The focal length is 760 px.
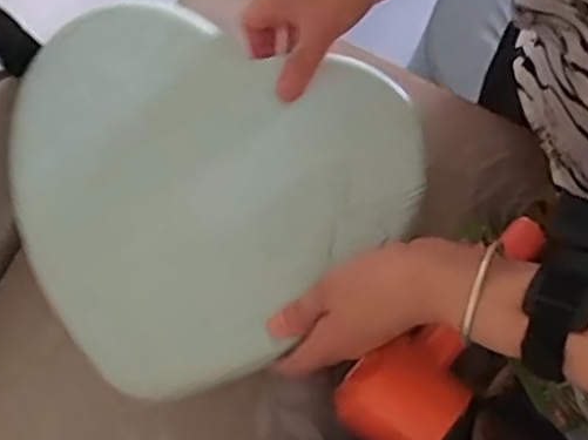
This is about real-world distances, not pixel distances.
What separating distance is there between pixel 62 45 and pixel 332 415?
325 mm

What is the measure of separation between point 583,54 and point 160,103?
279mm

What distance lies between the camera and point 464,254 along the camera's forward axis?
41.8 centimetres

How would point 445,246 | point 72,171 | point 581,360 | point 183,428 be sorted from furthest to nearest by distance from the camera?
point 183,428, point 72,171, point 445,246, point 581,360

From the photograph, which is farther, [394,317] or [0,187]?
[0,187]

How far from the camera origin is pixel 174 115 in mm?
517

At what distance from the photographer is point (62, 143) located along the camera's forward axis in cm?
50.2

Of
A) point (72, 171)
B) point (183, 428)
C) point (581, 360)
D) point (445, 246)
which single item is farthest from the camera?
point (183, 428)

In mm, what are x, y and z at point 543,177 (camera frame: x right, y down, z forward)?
(201, -34, 598)

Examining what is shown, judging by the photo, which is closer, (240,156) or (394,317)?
(394,317)

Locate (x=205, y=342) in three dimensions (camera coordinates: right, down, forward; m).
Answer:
(-0.055, 0.077, 0.486)

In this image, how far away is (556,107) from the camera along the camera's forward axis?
51.7cm

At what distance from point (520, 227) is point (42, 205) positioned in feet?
1.11

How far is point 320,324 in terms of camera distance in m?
0.46

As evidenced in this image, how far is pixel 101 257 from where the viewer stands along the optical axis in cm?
47.6

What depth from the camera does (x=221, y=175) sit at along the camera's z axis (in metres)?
0.50

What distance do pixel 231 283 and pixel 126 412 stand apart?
16.6 cm

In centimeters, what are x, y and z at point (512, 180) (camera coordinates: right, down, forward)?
(17.5, -3.2, 59.8)

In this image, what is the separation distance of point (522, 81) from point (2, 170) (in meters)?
0.40

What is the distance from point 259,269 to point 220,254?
2.7 centimetres

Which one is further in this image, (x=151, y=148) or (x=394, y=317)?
(x=151, y=148)

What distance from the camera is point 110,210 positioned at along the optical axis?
483 mm

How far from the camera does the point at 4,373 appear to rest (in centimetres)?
59.0
